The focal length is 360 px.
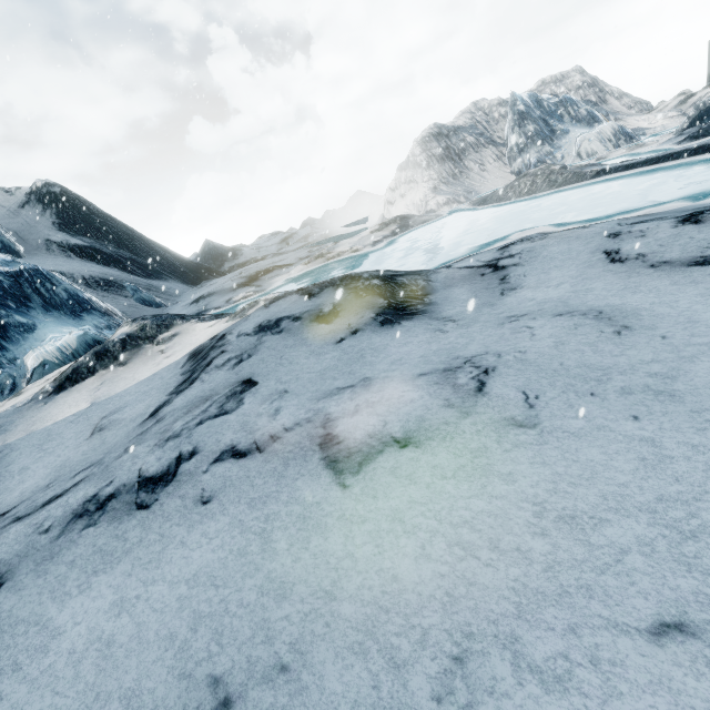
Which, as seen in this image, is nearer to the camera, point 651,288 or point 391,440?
point 391,440

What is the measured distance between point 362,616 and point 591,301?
417 centimetres

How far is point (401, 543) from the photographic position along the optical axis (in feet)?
7.16

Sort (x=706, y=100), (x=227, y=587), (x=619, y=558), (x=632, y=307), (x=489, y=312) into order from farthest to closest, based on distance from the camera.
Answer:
(x=706, y=100)
(x=489, y=312)
(x=632, y=307)
(x=227, y=587)
(x=619, y=558)

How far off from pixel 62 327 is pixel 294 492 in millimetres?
15431

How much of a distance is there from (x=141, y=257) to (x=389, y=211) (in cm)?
1812

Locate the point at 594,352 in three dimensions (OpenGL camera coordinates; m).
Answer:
(2.19, 0.03, -3.25)

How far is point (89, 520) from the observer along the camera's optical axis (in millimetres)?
3418

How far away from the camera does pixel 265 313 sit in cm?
757

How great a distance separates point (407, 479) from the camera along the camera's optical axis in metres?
2.60

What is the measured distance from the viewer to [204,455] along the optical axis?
3744mm

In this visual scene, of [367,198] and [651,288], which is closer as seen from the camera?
[651,288]

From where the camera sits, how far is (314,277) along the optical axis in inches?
623

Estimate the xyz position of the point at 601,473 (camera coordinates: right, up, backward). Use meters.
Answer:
(1.48, -0.71, -2.13)

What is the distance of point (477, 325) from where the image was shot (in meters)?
4.60

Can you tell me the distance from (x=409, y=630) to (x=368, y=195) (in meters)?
59.7

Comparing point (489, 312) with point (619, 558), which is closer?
point (619, 558)

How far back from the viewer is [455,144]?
24.9 meters

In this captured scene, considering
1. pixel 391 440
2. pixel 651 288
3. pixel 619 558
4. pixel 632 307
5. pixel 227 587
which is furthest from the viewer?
pixel 651 288

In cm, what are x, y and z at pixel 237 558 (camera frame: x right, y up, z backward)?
(-84, -146, -254)

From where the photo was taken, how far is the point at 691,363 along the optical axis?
277 centimetres

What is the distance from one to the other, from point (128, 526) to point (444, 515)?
285 centimetres

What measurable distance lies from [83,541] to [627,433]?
4.48 meters
